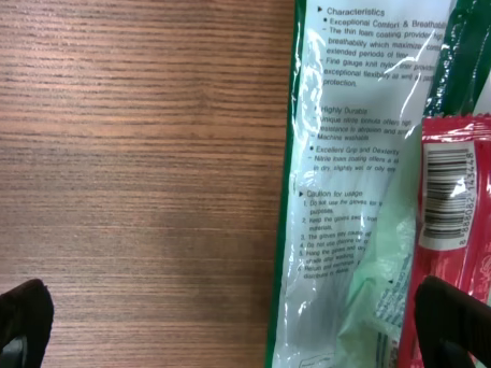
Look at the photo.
- From the camera's view, which of right or left makes the statement 'the package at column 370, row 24 lies to the ___ of the red pack' untrue?
- right
- Which way, leftward or rightward in the camera's view, must the package be slid to knock into the red pack?
- rightward
- If the items were listed from top to bottom as they appear in the image, would the package come before the red pack?
- yes
